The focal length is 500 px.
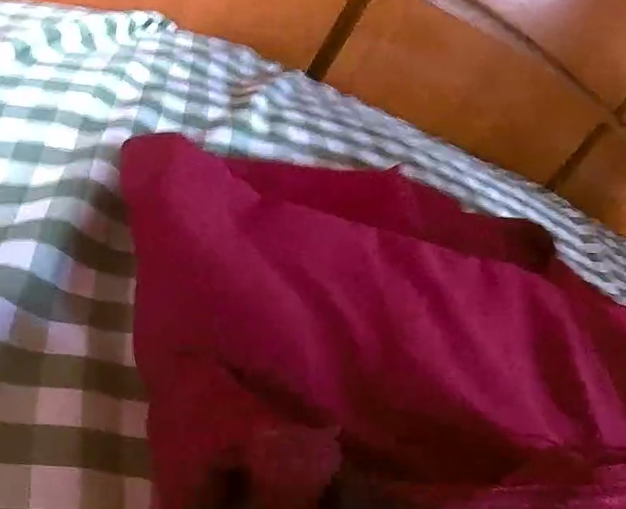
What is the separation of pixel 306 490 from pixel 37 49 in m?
0.307

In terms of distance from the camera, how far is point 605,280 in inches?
19.57

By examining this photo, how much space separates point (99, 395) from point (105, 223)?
8.4cm

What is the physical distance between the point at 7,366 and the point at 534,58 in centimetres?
61.6

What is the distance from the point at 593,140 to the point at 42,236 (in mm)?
712

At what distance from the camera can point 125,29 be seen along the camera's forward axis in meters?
0.363

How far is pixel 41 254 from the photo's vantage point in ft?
0.577

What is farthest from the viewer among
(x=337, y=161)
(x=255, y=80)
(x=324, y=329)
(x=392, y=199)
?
(x=255, y=80)

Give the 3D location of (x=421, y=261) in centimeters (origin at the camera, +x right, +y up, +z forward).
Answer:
(5.2, -0.2, 23.9)

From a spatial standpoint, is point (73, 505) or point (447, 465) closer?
point (73, 505)

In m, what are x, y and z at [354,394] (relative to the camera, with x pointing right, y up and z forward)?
(0.015, -0.050, 0.176)

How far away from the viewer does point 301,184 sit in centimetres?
27.2

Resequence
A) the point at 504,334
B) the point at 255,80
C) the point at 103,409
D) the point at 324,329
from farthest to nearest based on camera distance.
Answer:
the point at 255,80 → the point at 504,334 → the point at 324,329 → the point at 103,409

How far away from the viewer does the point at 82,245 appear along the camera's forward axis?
19.3cm

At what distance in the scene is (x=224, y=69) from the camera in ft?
1.278

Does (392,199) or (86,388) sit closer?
(86,388)

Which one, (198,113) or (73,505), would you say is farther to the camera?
(198,113)

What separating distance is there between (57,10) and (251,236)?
0.321 m

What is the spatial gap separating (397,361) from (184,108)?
208 mm

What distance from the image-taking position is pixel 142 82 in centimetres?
30.3

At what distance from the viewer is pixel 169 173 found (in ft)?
0.653

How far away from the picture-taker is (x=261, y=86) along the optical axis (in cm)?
38.3

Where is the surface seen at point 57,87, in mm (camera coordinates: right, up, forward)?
(-145, 104, 256)
